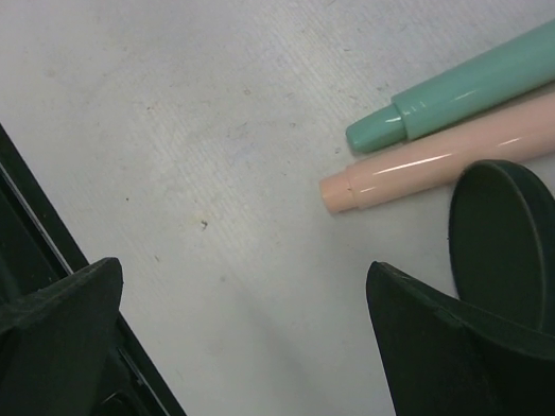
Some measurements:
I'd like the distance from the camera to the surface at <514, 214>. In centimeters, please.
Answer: 20.5
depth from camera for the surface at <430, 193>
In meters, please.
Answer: 0.296
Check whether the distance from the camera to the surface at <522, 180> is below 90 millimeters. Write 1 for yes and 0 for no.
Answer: 0
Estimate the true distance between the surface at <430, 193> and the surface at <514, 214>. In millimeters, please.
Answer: 92
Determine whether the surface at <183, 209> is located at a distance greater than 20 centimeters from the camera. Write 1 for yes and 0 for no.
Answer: 1
